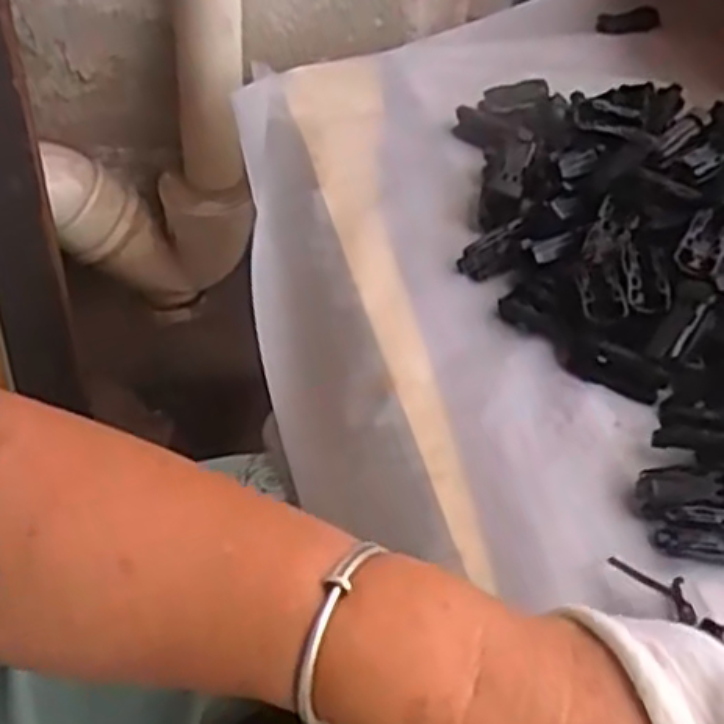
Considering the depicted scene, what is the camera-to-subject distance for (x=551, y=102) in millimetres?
589

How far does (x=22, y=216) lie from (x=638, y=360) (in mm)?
504

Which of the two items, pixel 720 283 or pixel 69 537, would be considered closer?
pixel 69 537

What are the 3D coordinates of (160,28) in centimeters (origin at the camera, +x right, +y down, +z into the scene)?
(-15.6, -25.8, 73.2)

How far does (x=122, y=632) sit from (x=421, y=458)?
0.178 metres

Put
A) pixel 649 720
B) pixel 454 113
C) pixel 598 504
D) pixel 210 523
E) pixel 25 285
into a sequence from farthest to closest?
1. pixel 25 285
2. pixel 454 113
3. pixel 598 504
4. pixel 210 523
5. pixel 649 720

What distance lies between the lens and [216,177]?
0.758 metres

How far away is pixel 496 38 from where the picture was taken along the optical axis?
716 millimetres

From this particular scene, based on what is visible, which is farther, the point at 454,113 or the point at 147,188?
the point at 147,188

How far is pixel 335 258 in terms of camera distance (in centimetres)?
52.9

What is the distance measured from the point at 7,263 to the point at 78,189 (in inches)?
3.36

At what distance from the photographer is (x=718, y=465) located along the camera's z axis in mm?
415

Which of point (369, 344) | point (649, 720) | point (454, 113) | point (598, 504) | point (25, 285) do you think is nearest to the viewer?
point (649, 720)

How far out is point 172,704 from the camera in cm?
46.5

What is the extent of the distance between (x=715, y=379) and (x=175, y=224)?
481 millimetres

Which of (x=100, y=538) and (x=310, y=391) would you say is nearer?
(x=100, y=538)

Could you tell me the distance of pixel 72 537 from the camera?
11.64 inches

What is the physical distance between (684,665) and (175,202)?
0.594m

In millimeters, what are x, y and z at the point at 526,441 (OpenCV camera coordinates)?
(75, 36, 440)

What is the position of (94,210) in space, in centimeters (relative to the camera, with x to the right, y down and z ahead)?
(-21.3, -12.1, 75.5)

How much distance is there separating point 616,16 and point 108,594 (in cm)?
60.6

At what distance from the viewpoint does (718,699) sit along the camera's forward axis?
0.268 meters

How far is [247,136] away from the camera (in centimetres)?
60.4
